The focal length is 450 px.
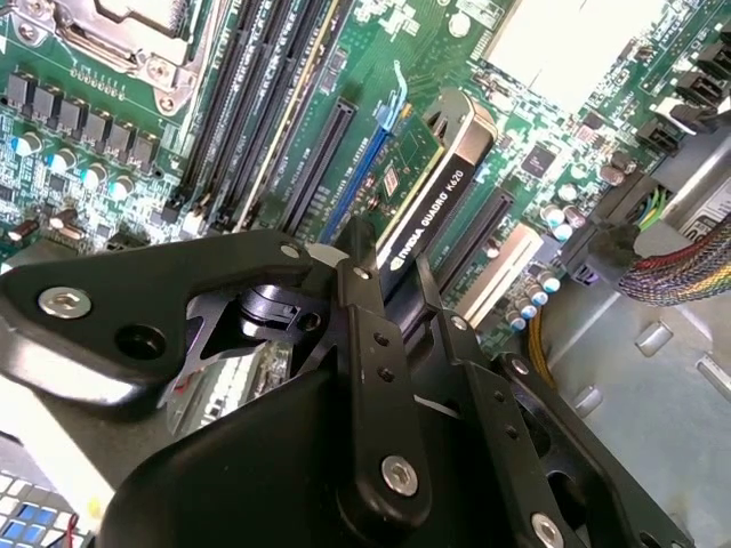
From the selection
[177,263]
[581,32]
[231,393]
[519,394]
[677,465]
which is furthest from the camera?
[231,393]

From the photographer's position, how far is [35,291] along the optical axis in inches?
2.53

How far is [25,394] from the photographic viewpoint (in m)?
0.060

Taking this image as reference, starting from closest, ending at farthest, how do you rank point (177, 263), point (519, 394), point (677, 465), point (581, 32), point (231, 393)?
point (177, 263) → point (519, 394) → point (677, 465) → point (581, 32) → point (231, 393)

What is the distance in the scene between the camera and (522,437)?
8.5 centimetres

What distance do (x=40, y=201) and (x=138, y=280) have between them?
0.178 meters

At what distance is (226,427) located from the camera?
6.7 centimetres

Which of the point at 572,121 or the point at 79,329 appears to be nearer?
the point at 79,329

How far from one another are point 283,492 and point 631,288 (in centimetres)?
13.7

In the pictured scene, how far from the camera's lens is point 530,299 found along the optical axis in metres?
0.229

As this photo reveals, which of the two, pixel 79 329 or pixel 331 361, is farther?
pixel 331 361

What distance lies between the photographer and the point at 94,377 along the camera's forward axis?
60mm

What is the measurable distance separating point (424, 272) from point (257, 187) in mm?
97

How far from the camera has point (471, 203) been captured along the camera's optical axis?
0.209 m

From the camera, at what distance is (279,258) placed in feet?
0.347

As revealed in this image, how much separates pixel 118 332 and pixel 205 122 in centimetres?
14.7

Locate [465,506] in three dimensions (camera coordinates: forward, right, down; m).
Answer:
(0.072, 0.016, 0.038)

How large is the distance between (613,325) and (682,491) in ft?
0.230

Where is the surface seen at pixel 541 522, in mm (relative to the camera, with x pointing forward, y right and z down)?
(66, 26, 37)

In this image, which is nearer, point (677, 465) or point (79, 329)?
point (79, 329)

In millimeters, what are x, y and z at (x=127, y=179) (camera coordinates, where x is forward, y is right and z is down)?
(203, -107, -42)

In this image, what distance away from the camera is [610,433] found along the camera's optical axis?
0.176 metres
